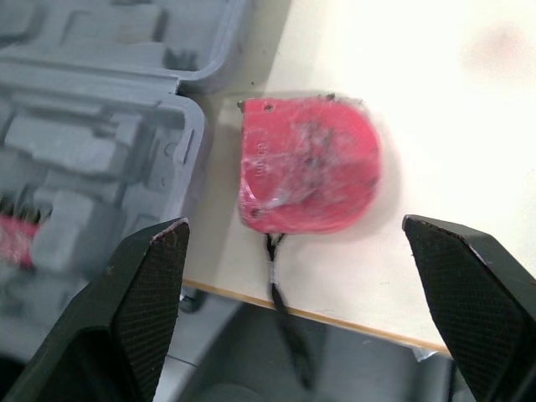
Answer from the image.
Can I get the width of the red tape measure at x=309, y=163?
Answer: About 63 mm
